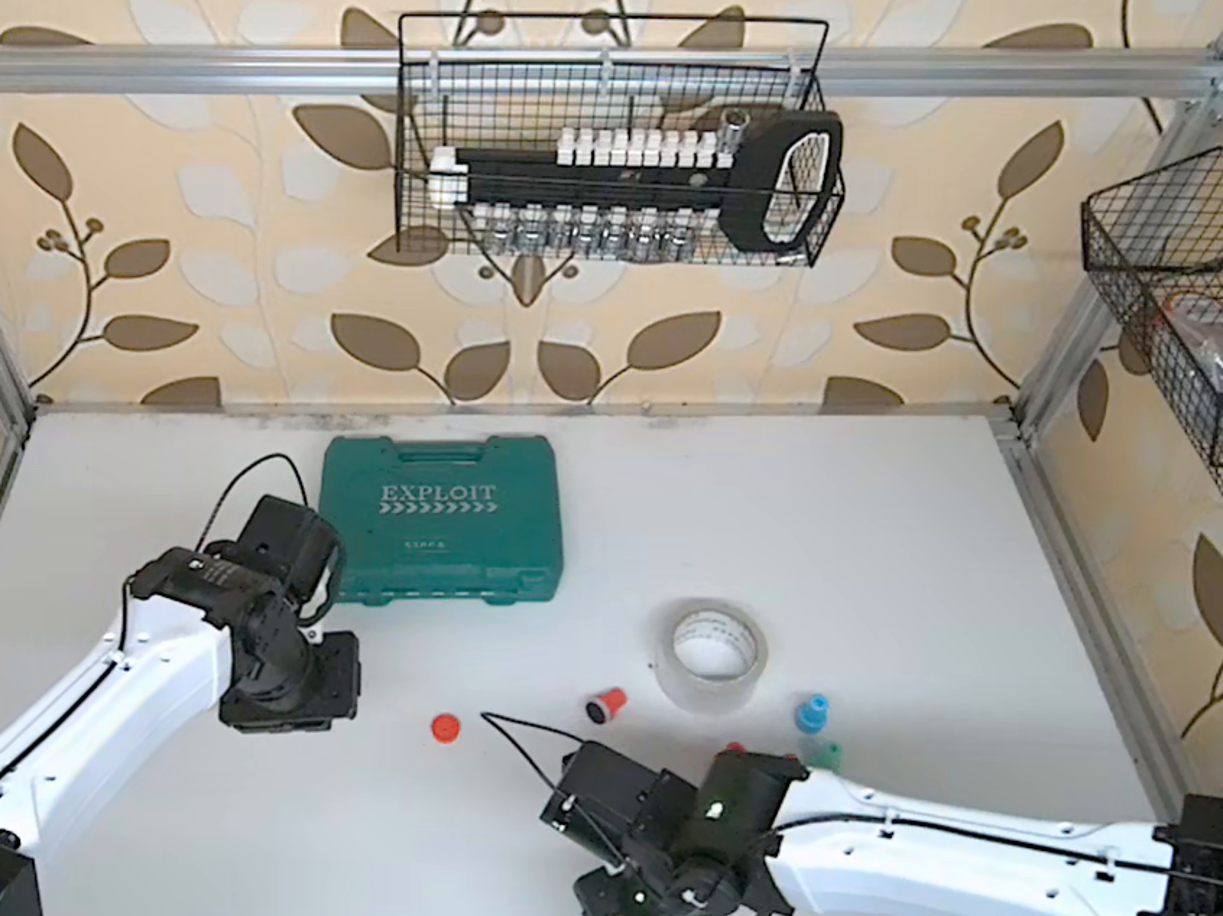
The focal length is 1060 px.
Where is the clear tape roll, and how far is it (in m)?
(713, 656), 1.016 m
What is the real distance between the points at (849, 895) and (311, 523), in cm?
38.9
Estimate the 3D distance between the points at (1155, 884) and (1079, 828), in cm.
4.1
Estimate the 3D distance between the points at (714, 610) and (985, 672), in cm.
26.8
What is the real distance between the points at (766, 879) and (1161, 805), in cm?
60.3
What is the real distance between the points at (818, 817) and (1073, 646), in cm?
62.4
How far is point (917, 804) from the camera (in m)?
0.537
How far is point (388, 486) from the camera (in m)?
1.090
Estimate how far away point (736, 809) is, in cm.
59.1
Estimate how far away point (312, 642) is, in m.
0.787
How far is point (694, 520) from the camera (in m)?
1.178
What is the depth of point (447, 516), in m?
1.071
